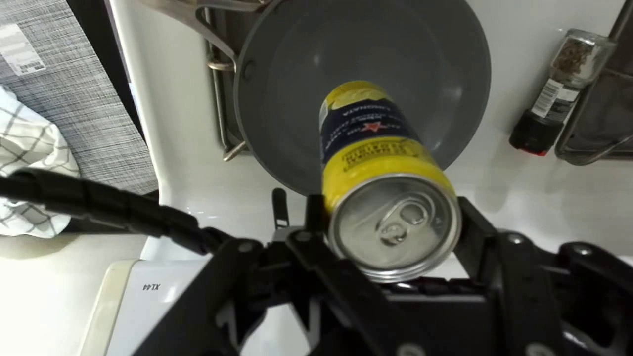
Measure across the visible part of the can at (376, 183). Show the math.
Physical size ≈ 5.2 cm
Edge pixels: (330, 215), (426, 149)
Size in pixels = sqrt((426 - 330)^2 + (215 - 149)^2) = 116 px
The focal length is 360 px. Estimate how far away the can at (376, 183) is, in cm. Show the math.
Depth = focal length * physical size / size in pixels = 360 * 5.2 / 116 = 16.1 cm
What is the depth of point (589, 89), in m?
0.380
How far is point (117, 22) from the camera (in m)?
0.317
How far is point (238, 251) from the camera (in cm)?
11.1
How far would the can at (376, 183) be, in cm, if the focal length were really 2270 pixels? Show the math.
Depth = focal length * physical size / size in pixels = 2270 * 5.2 / 116 = 101.8 cm
